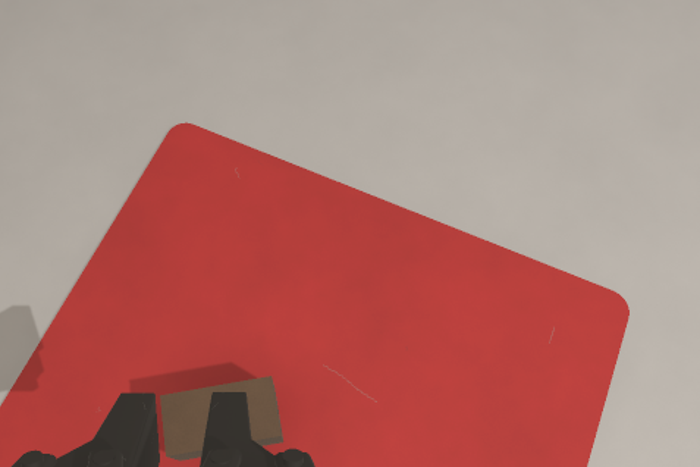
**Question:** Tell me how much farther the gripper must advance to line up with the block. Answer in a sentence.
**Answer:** The forward distance from the fingertips along the approach axis to the block is 13.2 centimetres.

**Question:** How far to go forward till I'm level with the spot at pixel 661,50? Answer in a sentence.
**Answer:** Moving straight along its axis, the tool tip reaches the level of the spot at pixel 661,50 after 31.4 centimetres.

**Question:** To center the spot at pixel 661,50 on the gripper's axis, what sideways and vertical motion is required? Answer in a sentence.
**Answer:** In the plane normal to the approach direction, the tool must move to align with the spot at pixel 661,50 by 29.2 centimetres to the right and 8.5 centimetres up.

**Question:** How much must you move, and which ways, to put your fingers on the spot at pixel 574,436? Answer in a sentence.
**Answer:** To bring the fingertips to the spot at pixel 574,436, the gripper must move 18.6 centimetres to the right, 11.1 centimetres down and 14.9 centimetres forward.

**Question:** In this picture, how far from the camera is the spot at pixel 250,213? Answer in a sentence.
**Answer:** Relative to the camera, the spot at pixel 250,213 sits at a depth of 39.9 centimetres.

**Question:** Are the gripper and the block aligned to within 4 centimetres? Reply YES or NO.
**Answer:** NO

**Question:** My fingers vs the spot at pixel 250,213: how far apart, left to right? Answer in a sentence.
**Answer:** Measured sideways from the fingers, the position of the spot at pixel 250,213 is 0.8 centimetres to the right.

